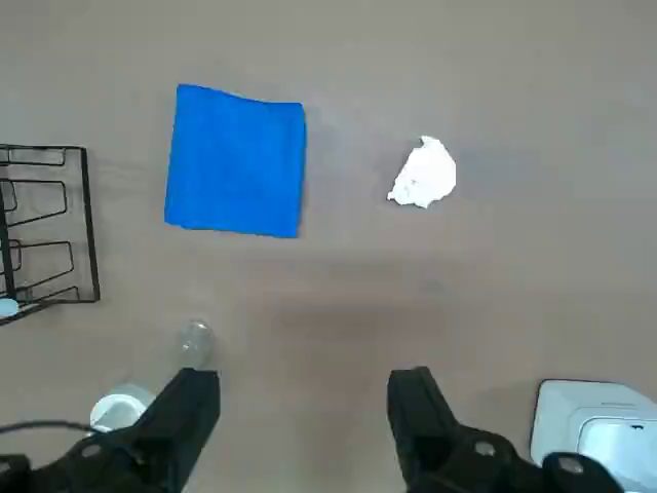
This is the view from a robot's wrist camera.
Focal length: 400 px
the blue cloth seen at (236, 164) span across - 18.0 cm
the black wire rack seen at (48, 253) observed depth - 59.2 cm
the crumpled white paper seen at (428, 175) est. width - 7.2 cm
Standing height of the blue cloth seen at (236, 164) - 3.8 cm
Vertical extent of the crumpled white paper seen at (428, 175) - 3.1 cm
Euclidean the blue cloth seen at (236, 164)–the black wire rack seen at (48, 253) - 32.5 cm
